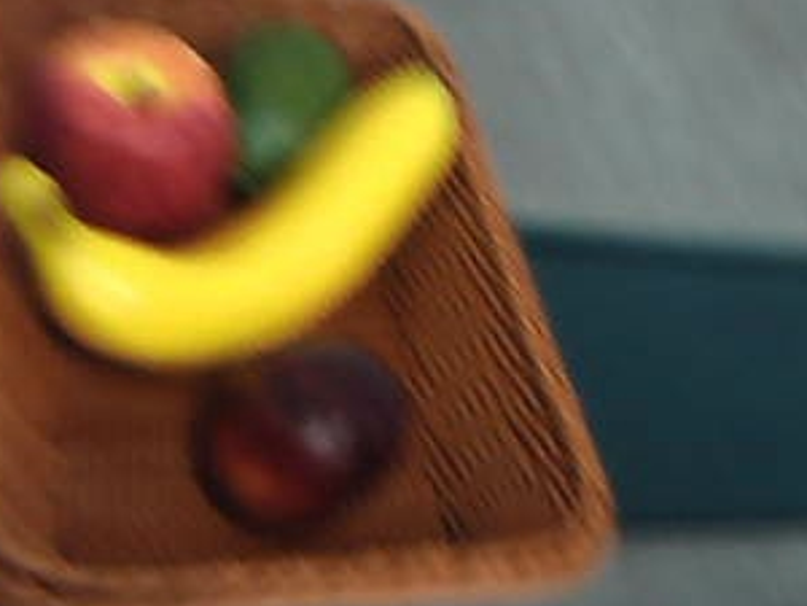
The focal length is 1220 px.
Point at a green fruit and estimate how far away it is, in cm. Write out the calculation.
Location: (291, 84)
Edges: (227, 67), (311, 138)
Size in the image = sqrt((311 - 227)^2 + (138 - 67)^2) = 110 px
Physical size ≈ 4.0 cm
Distance from the camera = focal length * physical size / size in the image = 1220 * 4.0 / 110 = 44.4 cm
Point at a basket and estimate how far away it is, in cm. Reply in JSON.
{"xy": [20, 542], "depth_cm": 31.1}
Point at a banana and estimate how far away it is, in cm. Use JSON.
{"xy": [251, 241], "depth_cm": 41.7}
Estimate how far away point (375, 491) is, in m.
0.43
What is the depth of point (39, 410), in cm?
38.7
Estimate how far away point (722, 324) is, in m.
0.57
